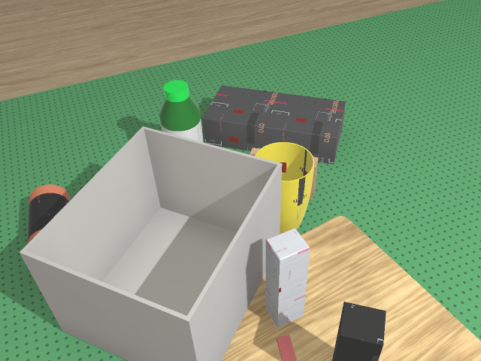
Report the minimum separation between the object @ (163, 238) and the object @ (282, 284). 1.7 centimeters
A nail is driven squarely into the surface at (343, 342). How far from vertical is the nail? 90°
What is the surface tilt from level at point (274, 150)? 90°
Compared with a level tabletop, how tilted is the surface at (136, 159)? 90°
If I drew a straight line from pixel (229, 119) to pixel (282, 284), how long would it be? 29.7 centimeters
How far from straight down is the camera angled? 47°
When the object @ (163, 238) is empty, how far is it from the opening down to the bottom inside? 12.2 centimeters
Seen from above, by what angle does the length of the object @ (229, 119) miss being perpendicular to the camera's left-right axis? 72°
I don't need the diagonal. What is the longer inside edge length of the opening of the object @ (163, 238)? 18.0 centimeters
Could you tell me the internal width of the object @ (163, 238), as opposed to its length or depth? 15.4 centimeters
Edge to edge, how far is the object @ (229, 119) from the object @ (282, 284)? 22.2 centimeters
